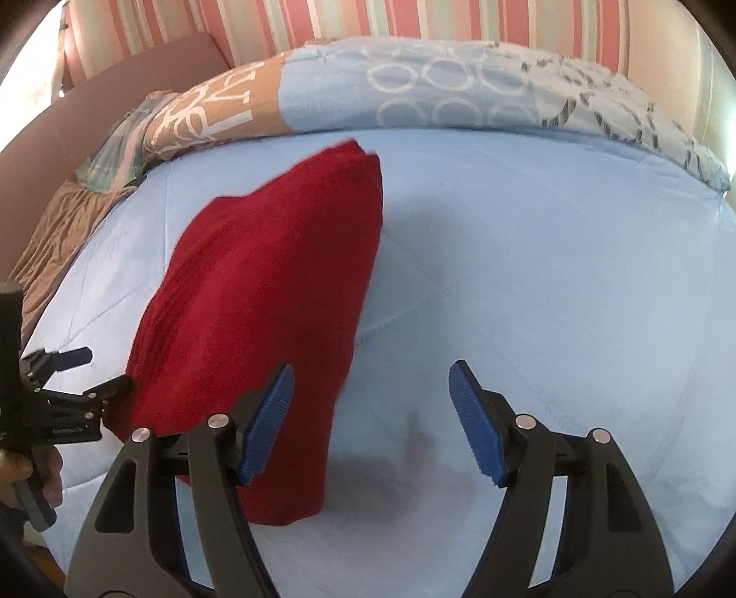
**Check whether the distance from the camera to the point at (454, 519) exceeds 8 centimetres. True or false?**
True

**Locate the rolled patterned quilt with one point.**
(414, 92)

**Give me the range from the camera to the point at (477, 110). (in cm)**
40 centimetres or so.

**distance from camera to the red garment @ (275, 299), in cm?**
That's 15 centimetres.

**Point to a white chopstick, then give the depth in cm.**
I can't tell, because I don't see any white chopstick.

